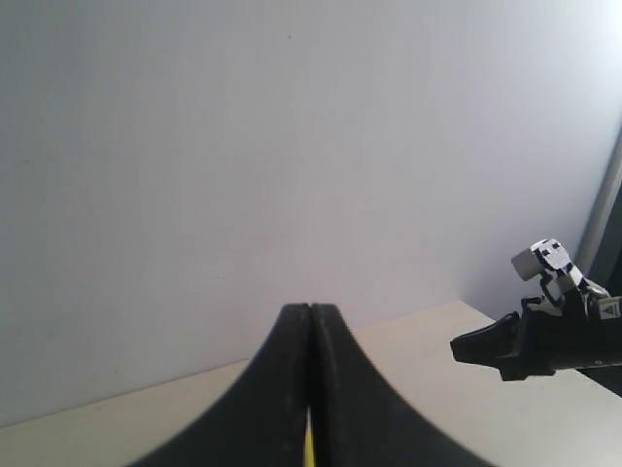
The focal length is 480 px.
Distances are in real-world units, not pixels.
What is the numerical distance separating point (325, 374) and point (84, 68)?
1.787 feet

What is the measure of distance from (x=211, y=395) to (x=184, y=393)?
0.041 m

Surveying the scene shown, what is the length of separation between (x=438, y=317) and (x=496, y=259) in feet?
0.786

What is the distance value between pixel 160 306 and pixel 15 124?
30.8 cm

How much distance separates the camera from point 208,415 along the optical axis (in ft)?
0.231

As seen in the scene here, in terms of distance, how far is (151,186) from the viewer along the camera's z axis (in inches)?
24.45

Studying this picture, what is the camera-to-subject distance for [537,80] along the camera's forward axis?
1010 mm

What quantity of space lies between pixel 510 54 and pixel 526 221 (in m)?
0.445

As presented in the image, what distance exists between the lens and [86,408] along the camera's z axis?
2.206ft

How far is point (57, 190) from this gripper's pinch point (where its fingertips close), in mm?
533

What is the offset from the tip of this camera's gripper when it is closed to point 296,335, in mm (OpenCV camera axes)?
(-4, -7, -22)

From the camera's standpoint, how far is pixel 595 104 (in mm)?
1178

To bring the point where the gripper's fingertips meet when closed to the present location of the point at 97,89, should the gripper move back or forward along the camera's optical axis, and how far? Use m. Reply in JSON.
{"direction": "forward", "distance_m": 0.427}

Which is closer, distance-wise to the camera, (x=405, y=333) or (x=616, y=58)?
(x=405, y=333)

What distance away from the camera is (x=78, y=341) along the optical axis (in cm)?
64.0

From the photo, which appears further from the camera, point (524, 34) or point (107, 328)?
point (524, 34)

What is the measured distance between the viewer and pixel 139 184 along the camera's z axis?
612mm

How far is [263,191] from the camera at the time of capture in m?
0.721

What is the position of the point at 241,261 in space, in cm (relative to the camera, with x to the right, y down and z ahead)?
(-10.6, 7.8, 74.5)

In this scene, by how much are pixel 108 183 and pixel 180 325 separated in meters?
0.250

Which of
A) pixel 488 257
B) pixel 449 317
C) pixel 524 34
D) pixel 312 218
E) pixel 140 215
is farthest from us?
pixel 488 257

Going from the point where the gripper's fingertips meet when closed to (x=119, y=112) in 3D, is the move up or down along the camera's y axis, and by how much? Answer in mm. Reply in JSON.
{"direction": "up", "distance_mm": 149}

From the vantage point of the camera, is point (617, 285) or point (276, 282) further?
point (617, 285)

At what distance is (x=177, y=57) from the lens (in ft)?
1.911

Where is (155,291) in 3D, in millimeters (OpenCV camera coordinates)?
(-217, 113, 679)

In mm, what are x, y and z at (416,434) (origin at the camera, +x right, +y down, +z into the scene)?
(15, 31, 66)

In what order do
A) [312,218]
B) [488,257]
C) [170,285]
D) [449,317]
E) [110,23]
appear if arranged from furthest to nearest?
[488,257], [449,317], [312,218], [170,285], [110,23]
